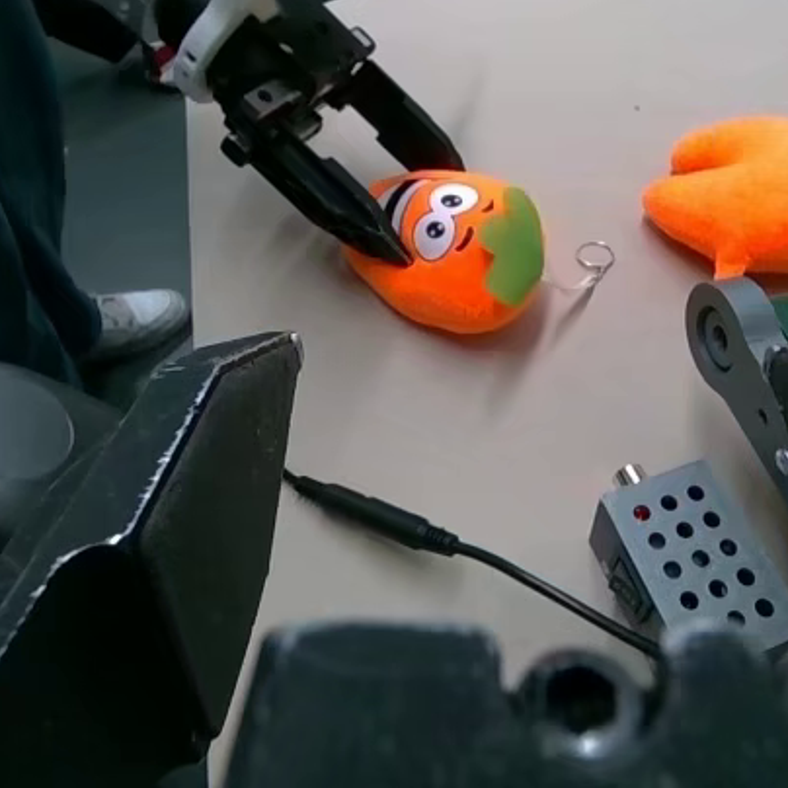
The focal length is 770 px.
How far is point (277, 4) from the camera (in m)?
0.279
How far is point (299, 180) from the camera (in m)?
0.294
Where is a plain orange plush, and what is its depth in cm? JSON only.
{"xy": [763, 194], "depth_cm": 31.3}
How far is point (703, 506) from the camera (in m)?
0.234
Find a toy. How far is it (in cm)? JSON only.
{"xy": [469, 227], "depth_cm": 28.8}
